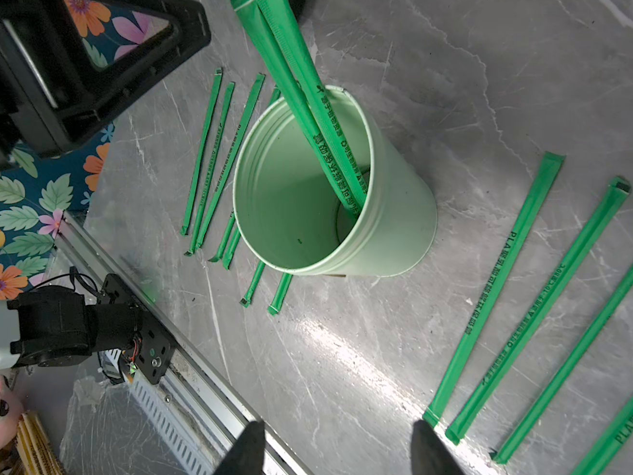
Relative to the hand, does the cup at (395, 222) fall on the left or right?
Answer:
The cup at (395, 222)? right.
In the image seen by the wrist camera, must the arm shift upward or downward to aim at the cup at (395, 222)?
Answer:
Up, in its own frame.
Forward distance along the tool axis, fingertips to the cup at (395, 222)?
Answer:
13.5cm or so.
